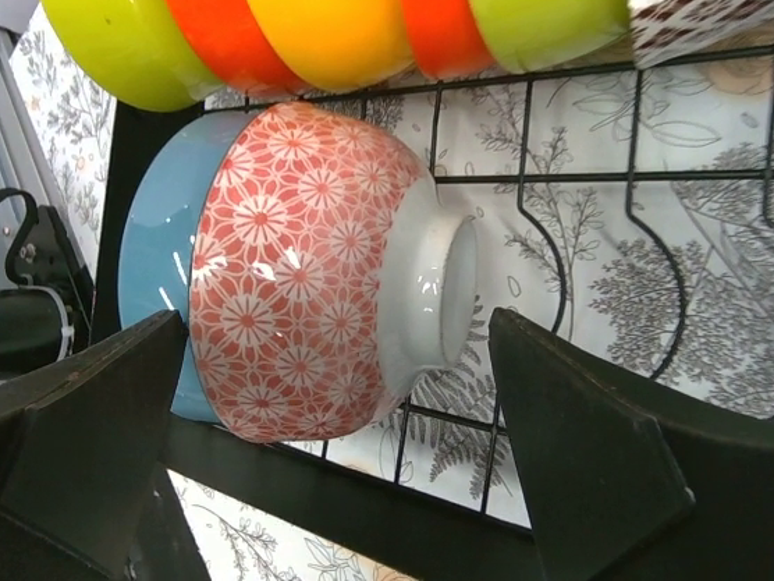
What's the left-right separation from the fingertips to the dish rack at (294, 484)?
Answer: 1.7 cm left
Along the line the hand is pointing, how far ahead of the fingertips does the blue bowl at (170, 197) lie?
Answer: ~3.0 cm
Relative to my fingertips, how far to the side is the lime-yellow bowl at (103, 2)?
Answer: 8.6 cm left
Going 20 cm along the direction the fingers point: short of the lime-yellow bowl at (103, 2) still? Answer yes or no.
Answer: no
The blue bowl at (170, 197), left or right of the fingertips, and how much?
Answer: 4.7 cm left
